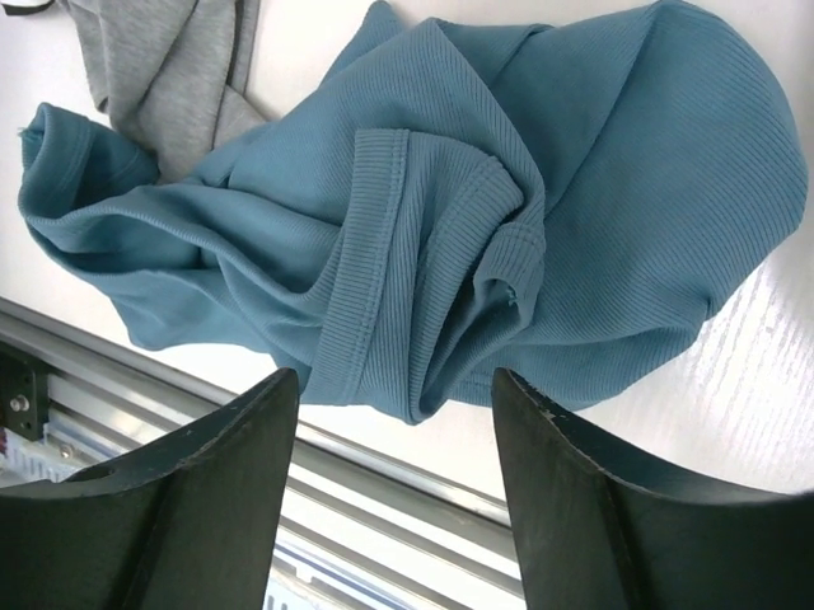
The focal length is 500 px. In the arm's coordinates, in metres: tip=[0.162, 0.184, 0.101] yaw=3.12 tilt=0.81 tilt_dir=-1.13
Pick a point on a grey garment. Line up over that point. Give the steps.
Grey garment: pixel (165, 60)
Going straight down, the gripper lands at: (444, 345)
Gap right in the picture ~ -0.160 m
Gap up in the picture ~ 0.126 m
Picture right, in the arm's axes = (cos(yaw), sin(yaw)) = (cos(3.12), sin(3.12)) = (-1.000, 0.022)
Picture up, in the arm's axes = (-sin(yaw), cos(yaw)) = (-0.022, -1.000)
Move = gap right * picture right + gap up * picture up = -0.160 * (-1.000, 0.022) + 0.126 * (-0.022, -1.000) = (0.157, -0.130) m
Target = tip + move = (0.162, 0.184) + (0.157, -0.130) = (0.319, 0.054) m
Length of the move = sqrt(0.157**2 + (-0.130)**2) = 0.204 m
Already lined up (within 0.02 m)? 0.204 >= 0.02, so no
